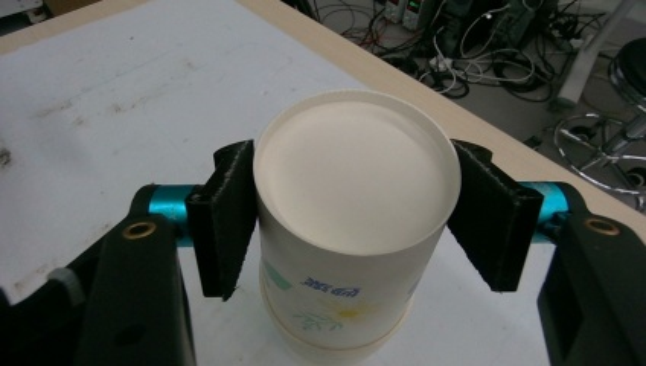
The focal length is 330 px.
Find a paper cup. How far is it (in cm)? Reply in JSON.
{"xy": [357, 165], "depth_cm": 9.4}
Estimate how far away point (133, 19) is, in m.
0.456
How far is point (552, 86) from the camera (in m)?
1.394
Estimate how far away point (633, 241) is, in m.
0.066
